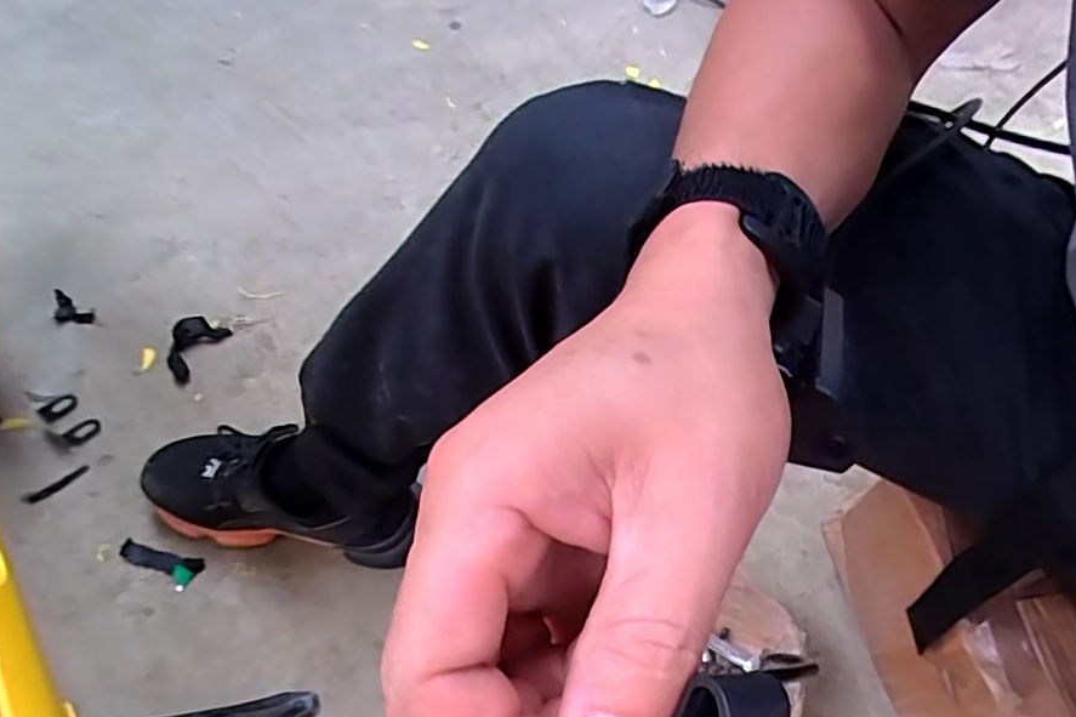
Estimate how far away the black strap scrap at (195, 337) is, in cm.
77.6
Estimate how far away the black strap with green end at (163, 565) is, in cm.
66.0
